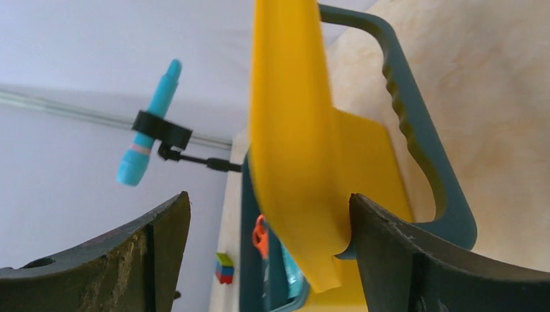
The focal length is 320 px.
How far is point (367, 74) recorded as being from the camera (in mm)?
445

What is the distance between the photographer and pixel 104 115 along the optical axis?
1.02 metres

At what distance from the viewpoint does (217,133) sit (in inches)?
43.11

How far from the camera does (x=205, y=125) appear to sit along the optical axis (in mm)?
1035

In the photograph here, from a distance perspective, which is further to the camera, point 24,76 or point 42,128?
point 42,128

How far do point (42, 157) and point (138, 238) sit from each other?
108.1cm

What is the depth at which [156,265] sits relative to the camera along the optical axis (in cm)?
10.5

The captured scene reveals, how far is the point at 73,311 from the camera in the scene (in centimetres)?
6.2

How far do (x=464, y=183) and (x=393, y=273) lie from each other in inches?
8.51

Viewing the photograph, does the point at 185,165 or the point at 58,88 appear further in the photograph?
the point at 185,165

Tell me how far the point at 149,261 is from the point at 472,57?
0.32 metres

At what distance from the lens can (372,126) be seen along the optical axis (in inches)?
14.27

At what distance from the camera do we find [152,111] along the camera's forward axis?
0.55 metres

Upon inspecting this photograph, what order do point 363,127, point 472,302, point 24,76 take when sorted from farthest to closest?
point 24,76 > point 363,127 > point 472,302

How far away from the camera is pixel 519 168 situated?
0.23 meters

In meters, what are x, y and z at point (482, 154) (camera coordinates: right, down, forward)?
(0.171, -0.001, 0.261)

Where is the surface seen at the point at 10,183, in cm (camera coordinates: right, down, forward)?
(-75.2, 7.9, 91.0)

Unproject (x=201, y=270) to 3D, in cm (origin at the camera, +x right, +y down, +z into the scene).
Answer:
(-24.2, 37.8, 105.8)

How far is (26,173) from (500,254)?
113.0cm

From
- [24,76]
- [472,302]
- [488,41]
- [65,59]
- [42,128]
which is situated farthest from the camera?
[42,128]

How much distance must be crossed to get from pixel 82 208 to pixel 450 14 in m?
1.04

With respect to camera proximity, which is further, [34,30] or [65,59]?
[65,59]

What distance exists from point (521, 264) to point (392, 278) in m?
0.19
